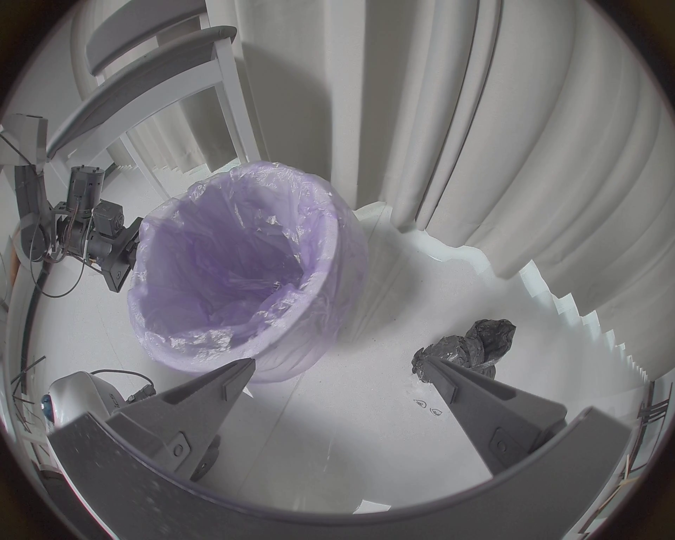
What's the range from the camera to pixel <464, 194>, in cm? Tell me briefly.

From the viewpoint of this photo, pixel <464, 194> is 29.2 cm away.

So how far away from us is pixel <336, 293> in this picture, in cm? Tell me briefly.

From the lens, pixel <336, 293> is about 14.4 cm away.

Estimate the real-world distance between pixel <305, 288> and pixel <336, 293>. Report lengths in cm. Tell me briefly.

The estimated distance from pixel <336, 293> to pixel <305, 288> is 3.0 cm.

